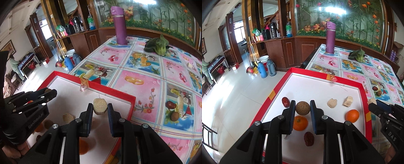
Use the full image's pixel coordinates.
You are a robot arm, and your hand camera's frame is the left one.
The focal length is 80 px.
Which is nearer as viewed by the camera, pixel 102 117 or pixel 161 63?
pixel 102 117

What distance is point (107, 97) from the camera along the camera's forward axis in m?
0.174

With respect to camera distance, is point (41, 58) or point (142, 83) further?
point (41, 58)

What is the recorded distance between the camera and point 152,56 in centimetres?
25.8

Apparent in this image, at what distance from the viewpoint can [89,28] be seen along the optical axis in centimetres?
115.1

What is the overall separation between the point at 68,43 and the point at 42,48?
1916 millimetres

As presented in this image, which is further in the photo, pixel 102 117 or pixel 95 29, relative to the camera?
pixel 95 29

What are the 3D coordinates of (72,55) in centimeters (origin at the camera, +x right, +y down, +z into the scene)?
(-60.3, -66.4, 153.2)

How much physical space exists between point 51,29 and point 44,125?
2277mm

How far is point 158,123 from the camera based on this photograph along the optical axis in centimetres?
11.2

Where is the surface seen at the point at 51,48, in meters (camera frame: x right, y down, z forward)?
(-2.461, -1.878, 3.008)

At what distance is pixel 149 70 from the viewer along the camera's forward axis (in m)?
0.210

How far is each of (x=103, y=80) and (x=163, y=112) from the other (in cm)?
18.0

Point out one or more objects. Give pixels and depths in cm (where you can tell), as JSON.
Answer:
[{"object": "purple flask", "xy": [119, 25], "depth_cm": 29.6}, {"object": "red date", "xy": [170, 104]}, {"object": "small brown fruit", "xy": [174, 116]}, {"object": "bright fruit-patterned cloth", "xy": [145, 70], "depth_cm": 21.3}, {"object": "green leafy vegetable", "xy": [158, 46], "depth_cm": 22.9}]

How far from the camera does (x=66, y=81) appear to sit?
230 mm

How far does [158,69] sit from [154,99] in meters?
0.127

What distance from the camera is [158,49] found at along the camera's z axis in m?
0.238

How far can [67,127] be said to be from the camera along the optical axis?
0.208ft
